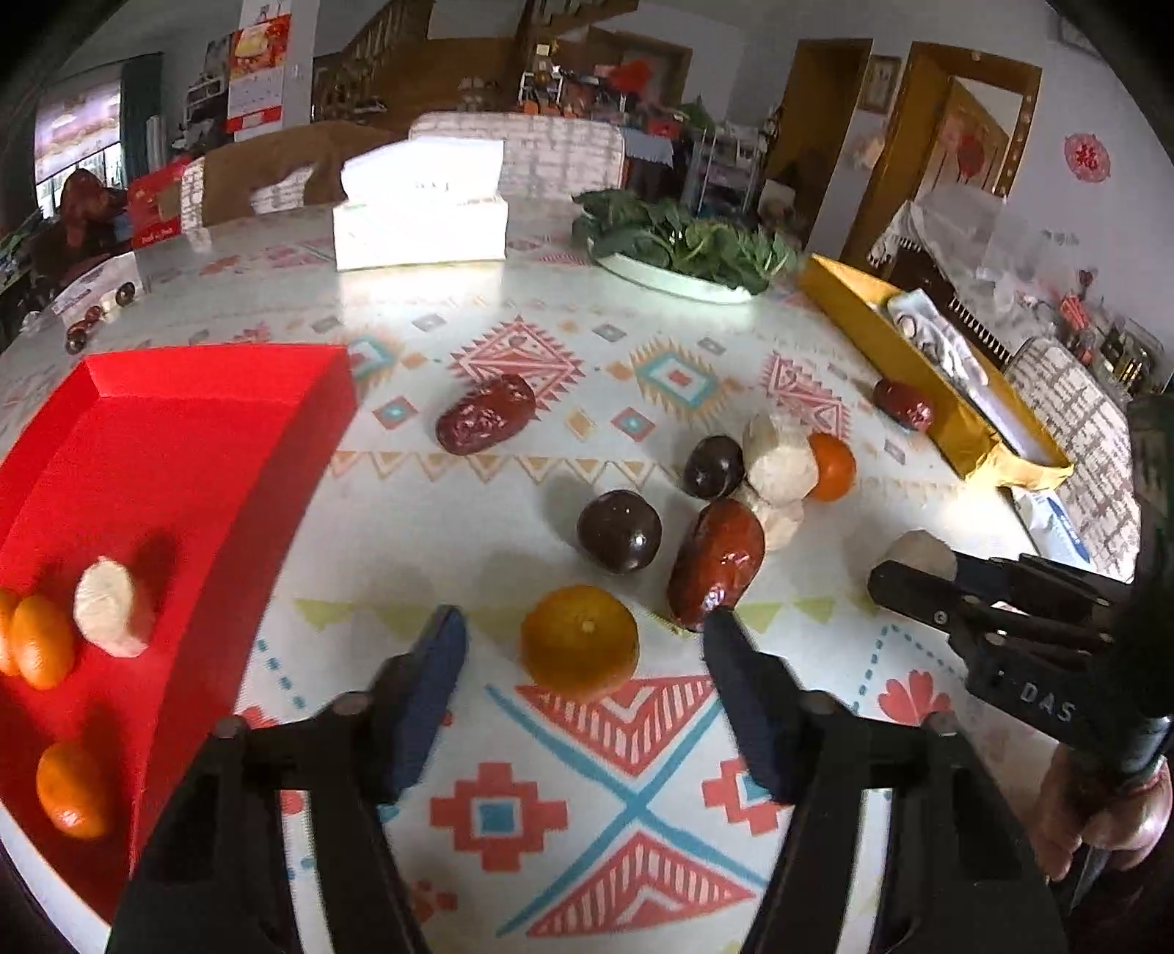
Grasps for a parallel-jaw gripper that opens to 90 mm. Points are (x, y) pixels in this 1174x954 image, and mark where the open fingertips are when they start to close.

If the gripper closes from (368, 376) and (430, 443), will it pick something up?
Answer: No

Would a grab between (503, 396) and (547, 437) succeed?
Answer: Yes

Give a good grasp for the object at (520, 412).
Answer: [[463, 387], [528, 481]]

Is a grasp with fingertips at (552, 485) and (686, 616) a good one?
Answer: No

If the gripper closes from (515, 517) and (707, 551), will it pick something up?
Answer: No

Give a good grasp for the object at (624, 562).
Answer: [[544, 591], [666, 505]]

